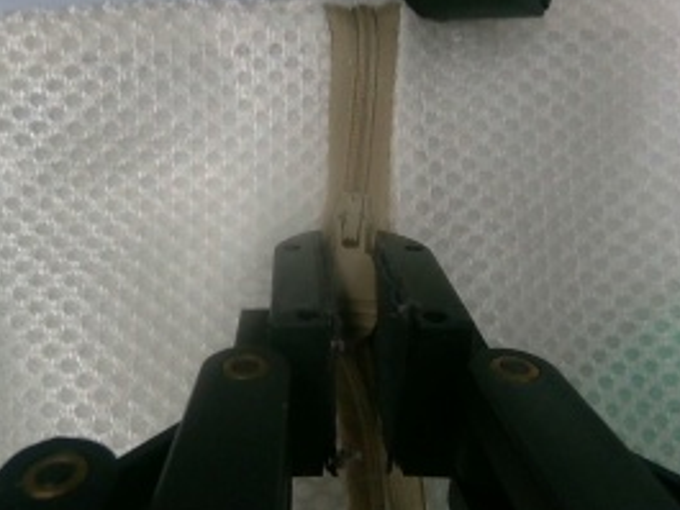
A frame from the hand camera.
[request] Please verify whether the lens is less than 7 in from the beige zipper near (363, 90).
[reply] Yes.
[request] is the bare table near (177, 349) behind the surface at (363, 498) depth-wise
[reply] I'd need a view that shows the bare table, and this one doesn't.
